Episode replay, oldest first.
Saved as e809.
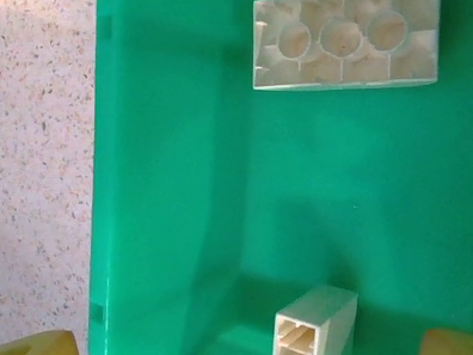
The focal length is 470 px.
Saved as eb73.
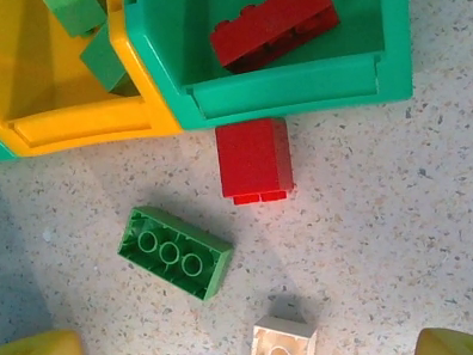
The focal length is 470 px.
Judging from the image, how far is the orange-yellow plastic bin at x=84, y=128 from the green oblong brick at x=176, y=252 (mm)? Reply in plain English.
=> A string stretched from the orange-yellow plastic bin at x=84, y=128 to the green oblong brick at x=176, y=252 would measure 92 mm.
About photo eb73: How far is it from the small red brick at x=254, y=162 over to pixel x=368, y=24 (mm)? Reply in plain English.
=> The 3D distance between the small red brick at x=254, y=162 and pixel x=368, y=24 comes to 96 mm.
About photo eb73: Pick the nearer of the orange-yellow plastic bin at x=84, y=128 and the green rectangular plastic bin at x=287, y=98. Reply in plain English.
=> Of the green rectangular plastic bin at x=287, y=98 and the orange-yellow plastic bin at x=84, y=128, the one nearer the lens is the green rectangular plastic bin.
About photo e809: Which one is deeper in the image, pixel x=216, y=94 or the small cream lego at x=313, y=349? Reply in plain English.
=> Looking at the small cream lego at x=313, y=349 and pixel x=216, y=94, the one further back is pixel x=216, y=94.
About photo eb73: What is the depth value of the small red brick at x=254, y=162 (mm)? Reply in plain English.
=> From where the picture was taken, the small red brick at x=254, y=162 is about 244 mm away.
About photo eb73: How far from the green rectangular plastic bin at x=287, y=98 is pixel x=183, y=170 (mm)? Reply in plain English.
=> The vector from pixel x=183, y=170 to the green rectangular plastic bin at x=287, y=98 has a length of 91 mm.
